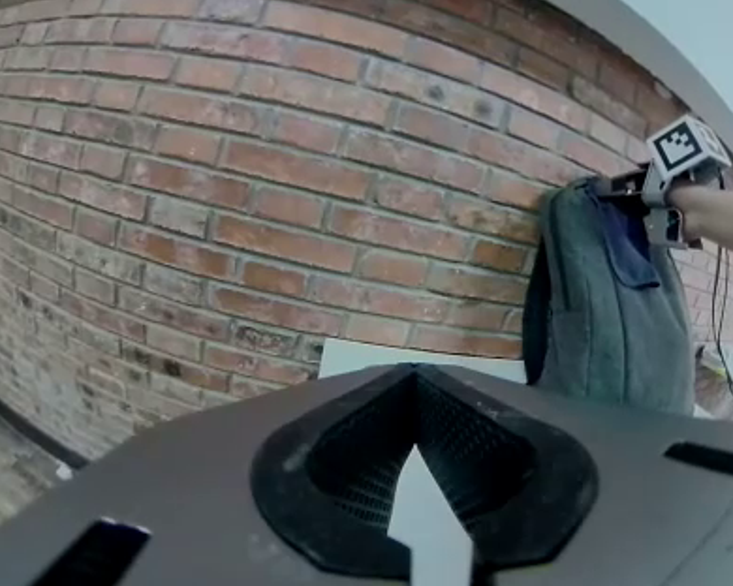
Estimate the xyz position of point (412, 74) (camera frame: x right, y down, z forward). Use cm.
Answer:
(6.3, -32.9, 34.0)

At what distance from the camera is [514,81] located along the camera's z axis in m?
0.340

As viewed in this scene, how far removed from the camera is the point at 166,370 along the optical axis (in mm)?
524

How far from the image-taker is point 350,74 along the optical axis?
0.341 meters

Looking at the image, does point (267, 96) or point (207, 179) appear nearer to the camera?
point (267, 96)

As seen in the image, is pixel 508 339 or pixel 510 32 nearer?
pixel 510 32

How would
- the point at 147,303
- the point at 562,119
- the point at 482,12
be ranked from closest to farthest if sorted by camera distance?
1. the point at 482,12
2. the point at 562,119
3. the point at 147,303

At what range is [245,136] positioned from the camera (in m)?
0.372

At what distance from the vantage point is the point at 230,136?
37.1 centimetres

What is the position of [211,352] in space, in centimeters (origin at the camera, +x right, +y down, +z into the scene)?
(-28.3, 11.5, 50.6)

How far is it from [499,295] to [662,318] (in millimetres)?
268

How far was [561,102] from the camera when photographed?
35.1 cm

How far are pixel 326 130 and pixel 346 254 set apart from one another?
19.4 centimetres

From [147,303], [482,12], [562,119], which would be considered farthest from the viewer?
[147,303]

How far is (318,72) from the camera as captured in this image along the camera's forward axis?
339 mm

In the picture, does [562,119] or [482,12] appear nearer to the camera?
[482,12]

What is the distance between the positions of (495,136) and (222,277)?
506mm

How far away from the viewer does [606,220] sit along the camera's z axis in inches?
12.03

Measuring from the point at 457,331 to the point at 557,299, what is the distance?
0.670 ft

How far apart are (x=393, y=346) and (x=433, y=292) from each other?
122 mm

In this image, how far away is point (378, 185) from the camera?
40.5 centimetres

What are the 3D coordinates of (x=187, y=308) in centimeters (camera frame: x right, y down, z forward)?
(-31.5, 3.8, 47.3)

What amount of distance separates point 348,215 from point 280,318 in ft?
0.683
